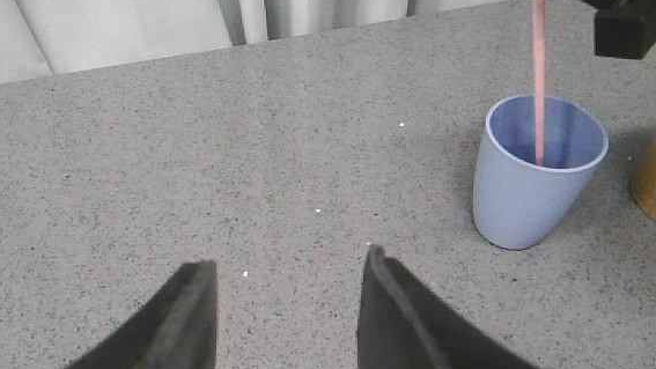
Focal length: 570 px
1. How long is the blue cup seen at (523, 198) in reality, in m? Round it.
~0.12 m
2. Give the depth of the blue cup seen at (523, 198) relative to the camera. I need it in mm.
~388 mm
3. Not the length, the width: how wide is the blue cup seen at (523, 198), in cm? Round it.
~8 cm
